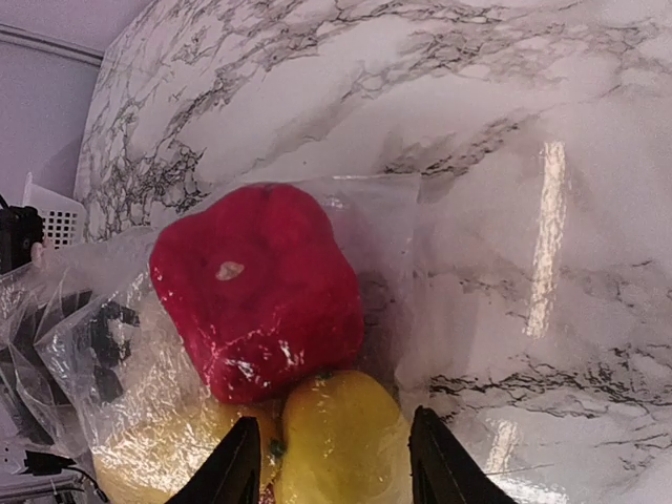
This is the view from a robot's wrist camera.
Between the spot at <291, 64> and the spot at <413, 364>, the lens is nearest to the spot at <413, 364>.
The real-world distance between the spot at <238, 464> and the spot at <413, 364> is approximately 9.8 cm.
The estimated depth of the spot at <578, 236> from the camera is 11.2 cm.
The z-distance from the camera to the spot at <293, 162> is 20.3 cm.
